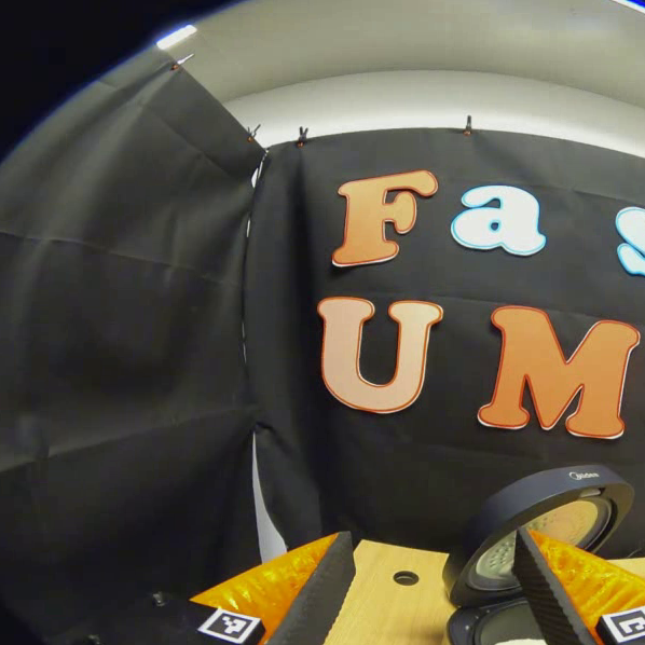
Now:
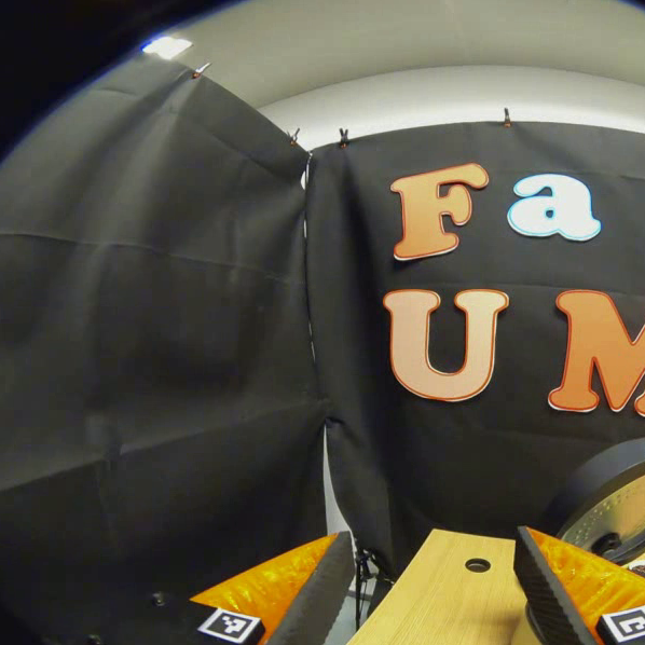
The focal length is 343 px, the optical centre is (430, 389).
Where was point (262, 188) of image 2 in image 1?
[210, 185]
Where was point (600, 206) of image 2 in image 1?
[547, 221]
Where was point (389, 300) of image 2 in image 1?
[324, 307]
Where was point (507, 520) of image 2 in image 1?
[432, 534]
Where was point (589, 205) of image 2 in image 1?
[536, 219]
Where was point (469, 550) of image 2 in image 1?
[397, 562]
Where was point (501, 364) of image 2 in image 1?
[431, 377]
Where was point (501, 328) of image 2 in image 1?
[433, 341]
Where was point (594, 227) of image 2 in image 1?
[539, 241]
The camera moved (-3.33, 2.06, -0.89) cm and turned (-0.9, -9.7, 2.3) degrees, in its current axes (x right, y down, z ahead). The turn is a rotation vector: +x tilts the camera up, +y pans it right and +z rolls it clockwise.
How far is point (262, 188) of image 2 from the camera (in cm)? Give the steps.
Same point in image 1: (210, 185)
Lens distortion: too large to triangulate
Estimated depth ≈ 71.2 cm
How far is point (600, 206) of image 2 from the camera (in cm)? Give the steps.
Same point in image 1: (547, 221)
Lens distortion: too large to triangulate
Estimated depth ≈ 67.7 cm
